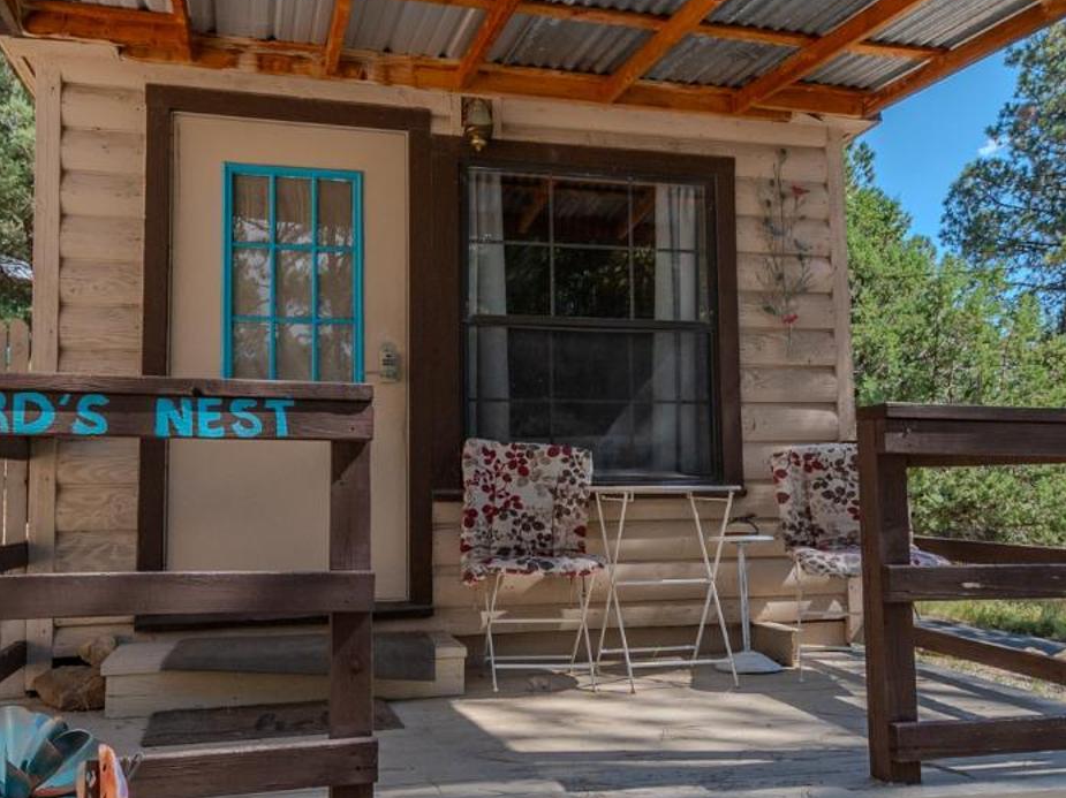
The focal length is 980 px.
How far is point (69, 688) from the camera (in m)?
3.271
